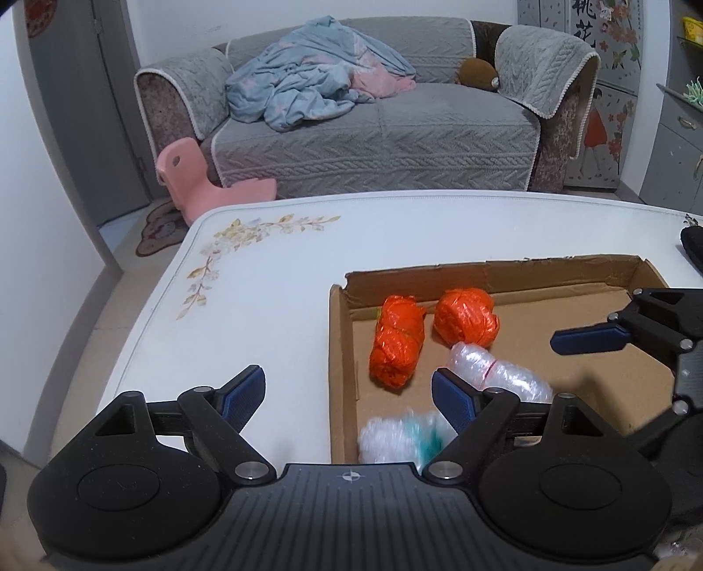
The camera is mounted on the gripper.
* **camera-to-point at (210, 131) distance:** 1.04 metres
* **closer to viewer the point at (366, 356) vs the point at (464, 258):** The point at (366, 356)
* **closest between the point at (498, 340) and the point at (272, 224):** The point at (498, 340)
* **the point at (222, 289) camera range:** 0.34 metres
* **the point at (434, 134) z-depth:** 0.97 metres
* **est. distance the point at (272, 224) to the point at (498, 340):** 0.31 metres
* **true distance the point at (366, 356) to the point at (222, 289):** 0.18 metres
